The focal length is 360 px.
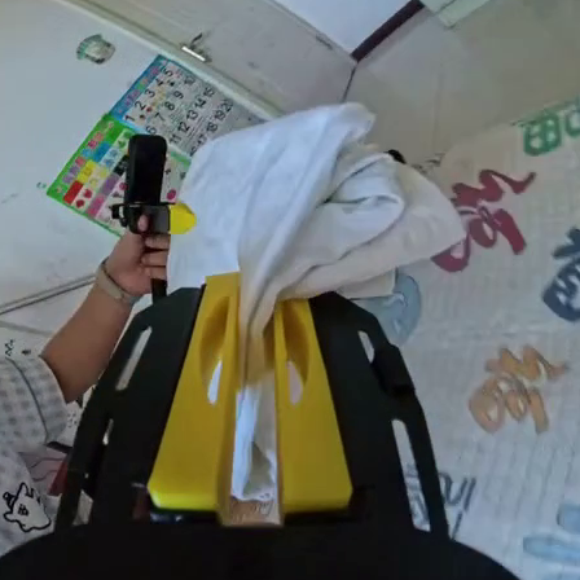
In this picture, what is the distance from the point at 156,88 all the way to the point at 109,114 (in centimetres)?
31.2

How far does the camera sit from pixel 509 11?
1163 mm

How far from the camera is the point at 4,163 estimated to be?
1259 millimetres

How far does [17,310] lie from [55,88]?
1.106 metres

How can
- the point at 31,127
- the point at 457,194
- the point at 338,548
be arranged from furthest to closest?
the point at 31,127, the point at 457,194, the point at 338,548

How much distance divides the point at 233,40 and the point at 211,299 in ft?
8.161

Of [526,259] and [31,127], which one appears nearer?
[526,259]

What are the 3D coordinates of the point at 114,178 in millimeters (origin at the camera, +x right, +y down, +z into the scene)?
(-819, -529, 1529)

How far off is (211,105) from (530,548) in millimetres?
2139

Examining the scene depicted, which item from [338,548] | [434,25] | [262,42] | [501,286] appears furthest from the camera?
[262,42]

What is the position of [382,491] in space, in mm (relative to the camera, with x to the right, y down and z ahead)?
(18, 37, 61)

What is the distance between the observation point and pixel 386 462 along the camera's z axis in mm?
66

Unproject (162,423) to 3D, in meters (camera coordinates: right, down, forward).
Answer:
(-0.026, 0.028, 0.069)

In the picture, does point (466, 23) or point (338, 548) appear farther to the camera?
point (466, 23)

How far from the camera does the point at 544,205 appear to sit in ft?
0.948

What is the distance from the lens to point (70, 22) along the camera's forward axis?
1445 millimetres

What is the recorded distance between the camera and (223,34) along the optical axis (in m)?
1.955

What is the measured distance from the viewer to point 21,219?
1.295 m

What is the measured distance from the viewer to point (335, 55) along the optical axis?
2.448 metres

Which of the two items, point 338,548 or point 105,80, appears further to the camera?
point 105,80

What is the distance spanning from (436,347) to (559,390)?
132mm

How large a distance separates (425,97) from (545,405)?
1677 millimetres

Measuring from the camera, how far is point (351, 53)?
8.197 feet
